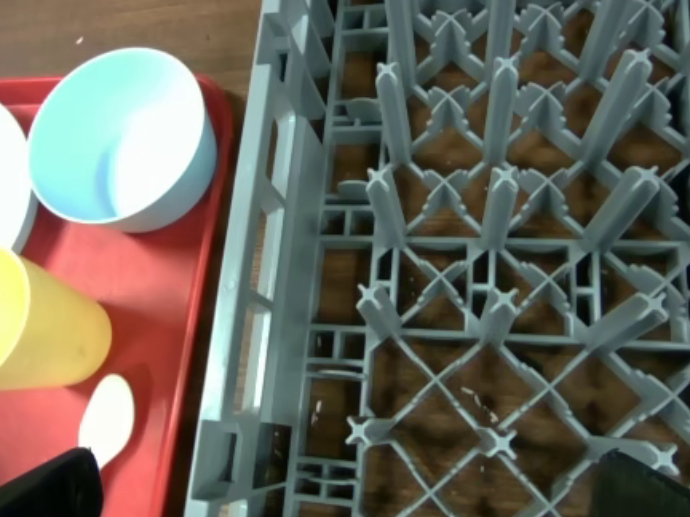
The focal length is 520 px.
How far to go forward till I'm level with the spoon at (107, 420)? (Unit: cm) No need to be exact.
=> 18 cm
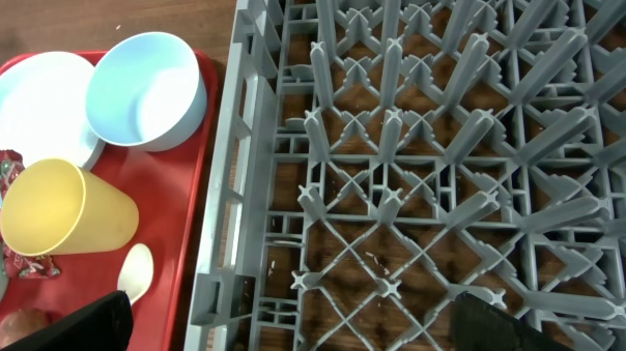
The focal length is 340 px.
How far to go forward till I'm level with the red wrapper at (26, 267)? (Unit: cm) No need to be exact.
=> 18 cm
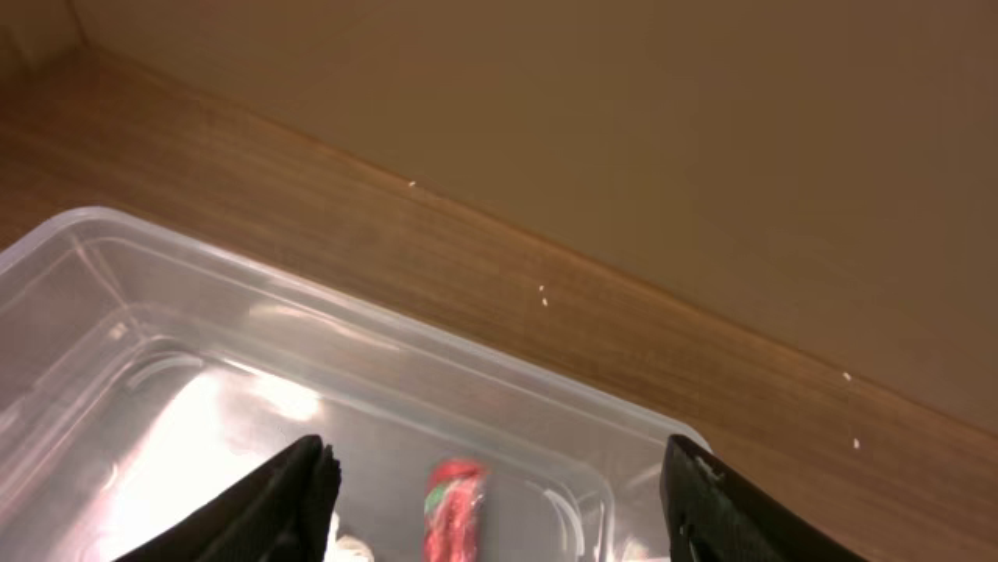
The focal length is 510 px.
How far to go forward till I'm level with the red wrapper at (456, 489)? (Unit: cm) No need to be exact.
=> 14 cm
